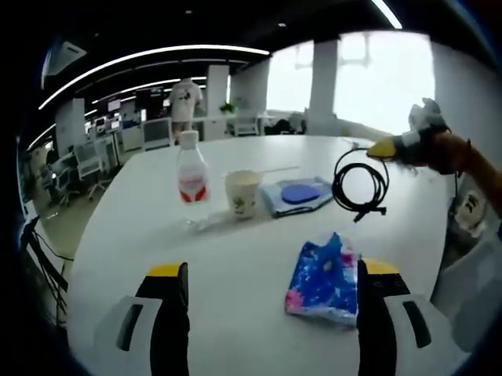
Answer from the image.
Which would a lidar pulse from the camera bounce back from later: the blue patterned pouch or the paper cup? Answer: The paper cup
If the photo were cut along a vertical line running between the paper cup and the blue patterned pouch, which piece would hold the paper cup, the left or right one? Answer: Left
Treating the picture as a map oriented with north at the top, which is further south: the paper cup or the blue patterned pouch? Answer: The blue patterned pouch
Leaving out the nearer of the paper cup and the blue patterned pouch to the camera, is the blue patterned pouch the one left? Answer: No
Suppose the blue patterned pouch and the paper cup trade spots. Would the blue patterned pouch then be the one farther right in the image? Answer: No
